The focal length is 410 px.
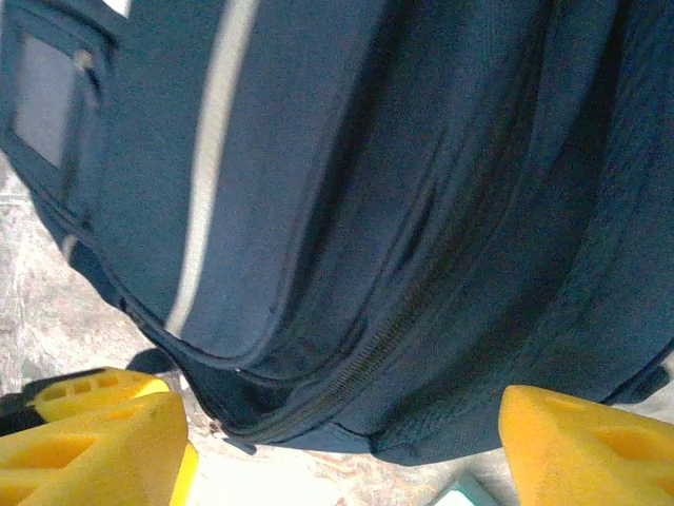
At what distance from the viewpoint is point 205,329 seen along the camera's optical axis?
0.188 m

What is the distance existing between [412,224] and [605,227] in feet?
0.176

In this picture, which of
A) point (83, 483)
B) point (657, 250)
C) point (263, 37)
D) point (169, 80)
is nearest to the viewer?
point (83, 483)

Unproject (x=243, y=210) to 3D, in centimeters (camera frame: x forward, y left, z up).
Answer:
(16.3, 3.8, 1.7)

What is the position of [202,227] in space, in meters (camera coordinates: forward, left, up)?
(0.181, 0.060, 0.011)

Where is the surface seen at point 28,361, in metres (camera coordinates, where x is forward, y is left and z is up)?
(0.543, 0.414, -0.145)

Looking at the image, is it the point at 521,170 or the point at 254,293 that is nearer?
the point at 521,170

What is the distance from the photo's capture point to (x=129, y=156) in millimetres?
218

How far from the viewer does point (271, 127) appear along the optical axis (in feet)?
0.488

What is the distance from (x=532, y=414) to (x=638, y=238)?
6.5 cm

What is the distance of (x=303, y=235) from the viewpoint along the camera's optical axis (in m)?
0.146

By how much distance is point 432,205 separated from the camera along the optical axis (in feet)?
0.406

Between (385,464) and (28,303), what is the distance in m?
0.528

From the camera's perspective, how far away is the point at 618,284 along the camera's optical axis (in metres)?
0.117

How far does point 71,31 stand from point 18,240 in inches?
15.37

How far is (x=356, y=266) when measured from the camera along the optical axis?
14.4 cm

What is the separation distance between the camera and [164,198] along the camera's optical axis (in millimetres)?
199

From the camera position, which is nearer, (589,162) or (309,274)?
(589,162)

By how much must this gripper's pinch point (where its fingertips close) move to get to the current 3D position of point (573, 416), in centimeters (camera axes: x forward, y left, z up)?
(-1.9, -4.2, 0.6)

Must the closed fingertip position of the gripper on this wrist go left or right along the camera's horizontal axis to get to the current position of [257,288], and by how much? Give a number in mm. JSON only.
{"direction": "left", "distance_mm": 33}

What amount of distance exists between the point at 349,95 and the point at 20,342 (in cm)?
63.9

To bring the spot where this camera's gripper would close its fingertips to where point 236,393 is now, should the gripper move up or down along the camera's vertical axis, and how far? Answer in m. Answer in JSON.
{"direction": "down", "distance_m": 0.037}

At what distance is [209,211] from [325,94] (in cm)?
7.5

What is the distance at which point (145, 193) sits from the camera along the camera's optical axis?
8.25 inches

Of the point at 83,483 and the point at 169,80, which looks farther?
the point at 169,80

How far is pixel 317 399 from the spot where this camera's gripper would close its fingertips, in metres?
0.063

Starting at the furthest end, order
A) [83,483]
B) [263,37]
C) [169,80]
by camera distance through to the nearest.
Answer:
[169,80]
[263,37]
[83,483]
